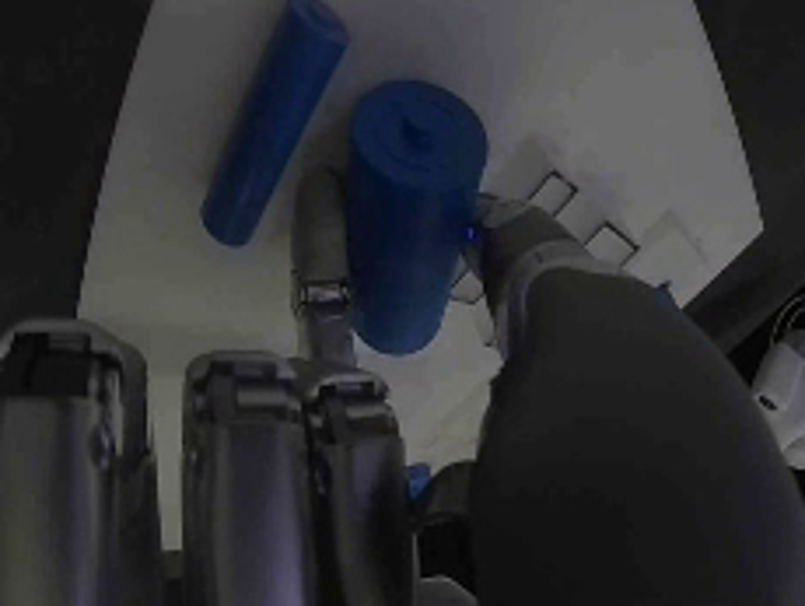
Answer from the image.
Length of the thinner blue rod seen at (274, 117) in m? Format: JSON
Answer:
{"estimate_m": 0.051}
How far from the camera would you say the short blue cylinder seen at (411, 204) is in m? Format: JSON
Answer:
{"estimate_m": 0.103}
